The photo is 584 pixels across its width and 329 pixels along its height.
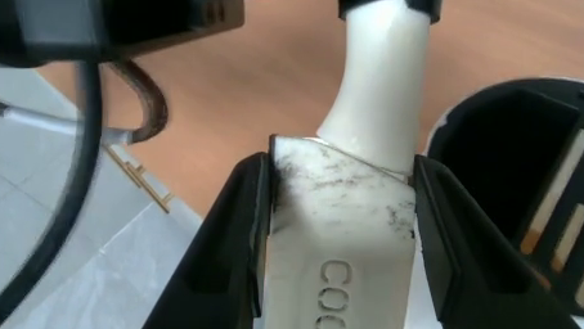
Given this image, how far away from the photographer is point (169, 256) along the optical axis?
4.269 ft

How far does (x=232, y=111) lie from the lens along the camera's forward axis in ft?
1.902

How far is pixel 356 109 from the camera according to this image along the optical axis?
0.123 meters

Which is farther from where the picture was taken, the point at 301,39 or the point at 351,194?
the point at 301,39

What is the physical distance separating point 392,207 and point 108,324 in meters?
1.315

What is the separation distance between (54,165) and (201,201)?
0.752m

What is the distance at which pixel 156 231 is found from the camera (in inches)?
53.43

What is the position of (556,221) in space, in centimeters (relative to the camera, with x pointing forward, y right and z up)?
(21.2, 13.9, -3.0)

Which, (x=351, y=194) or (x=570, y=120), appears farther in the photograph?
(x=570, y=120)

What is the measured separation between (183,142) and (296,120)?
15.2 cm

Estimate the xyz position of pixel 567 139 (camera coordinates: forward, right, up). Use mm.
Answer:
(236, 160, 15)

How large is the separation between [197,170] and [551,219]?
407 millimetres

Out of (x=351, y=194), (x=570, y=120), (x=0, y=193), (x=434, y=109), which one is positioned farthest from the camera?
(x=0, y=193)

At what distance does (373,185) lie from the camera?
0.124 m

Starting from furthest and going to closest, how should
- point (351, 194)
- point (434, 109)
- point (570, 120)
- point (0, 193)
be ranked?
point (0, 193)
point (434, 109)
point (570, 120)
point (351, 194)

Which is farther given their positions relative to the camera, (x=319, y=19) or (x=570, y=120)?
(x=319, y=19)

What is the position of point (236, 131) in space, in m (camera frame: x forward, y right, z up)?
(0.557, -0.074, 0.043)

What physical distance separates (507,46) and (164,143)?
1.600 feet

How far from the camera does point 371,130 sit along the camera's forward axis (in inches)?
4.84

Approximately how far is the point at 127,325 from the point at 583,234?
1.253 meters

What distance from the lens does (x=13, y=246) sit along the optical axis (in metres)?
1.093

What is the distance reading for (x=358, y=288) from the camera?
126mm

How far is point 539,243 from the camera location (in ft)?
0.681
